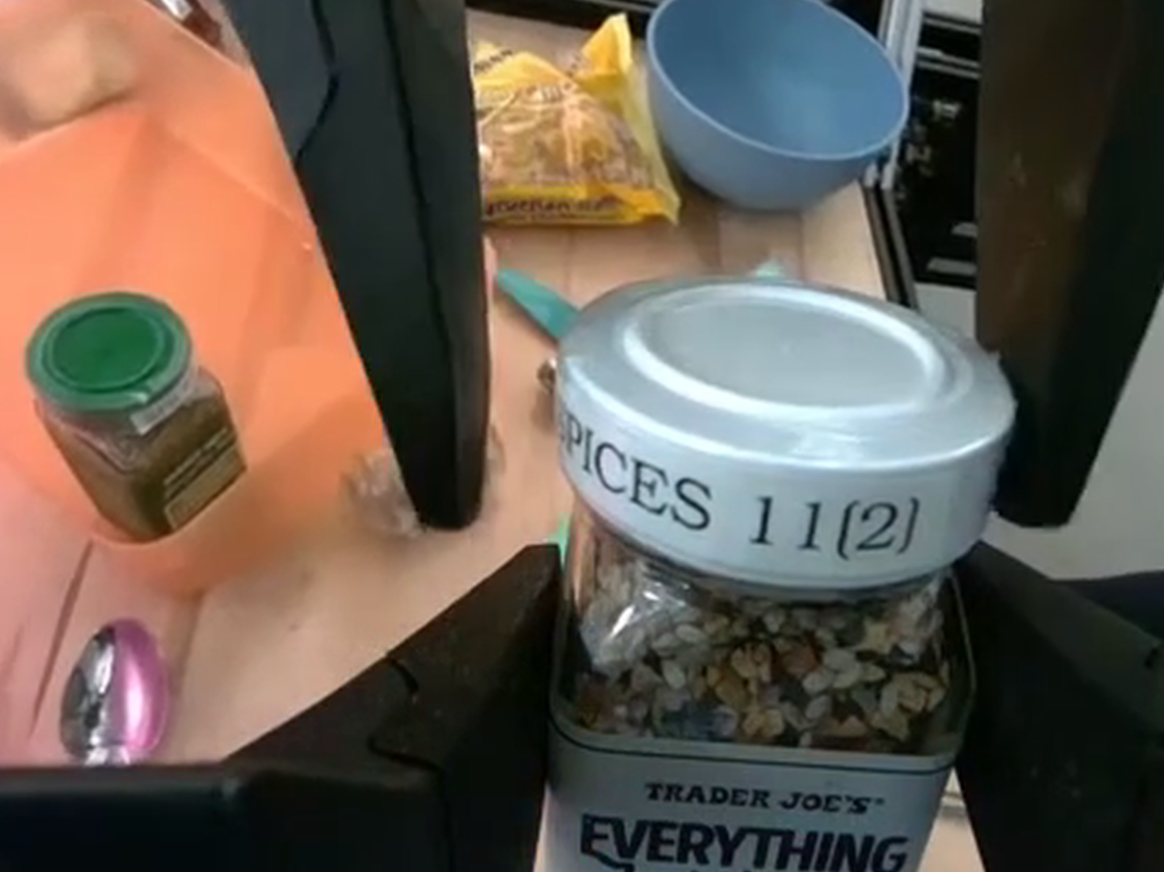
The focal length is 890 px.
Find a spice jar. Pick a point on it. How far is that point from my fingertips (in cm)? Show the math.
Where the fingertips would meet: pixel (736, 576), depth ≈ 11.0 cm
Spice jar: pixel (791, 422), depth ≈ 7.7 cm
Forward = object depth - fingertip depth = 7.7 - 11.0 = -3.3 cm
Right of the fingertips ≈ 0.2 cm
Down from the fingertips ≈ -1.9 cm
Total distance = sqrt(forward^2 + right^2 + down^2) = sqrt((-3.3)^2 + 0.2^2 + (-1.9)^2) = 3.8 cm
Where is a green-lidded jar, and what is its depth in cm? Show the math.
Position in the image: (130, 402)
Edge pixels: (61, 453), (200, 369)
Size in pixels = sqrt((200 - 61)^2 + (453 - 369)^2) = 162 px
Actual size ≈ 5.0 cm
Depth = focal length * actual size / size in pixels = 890 * 5.0 / 162 = 27.5 cm
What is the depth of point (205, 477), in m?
0.310
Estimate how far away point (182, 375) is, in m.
0.268
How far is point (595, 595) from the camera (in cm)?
8.8
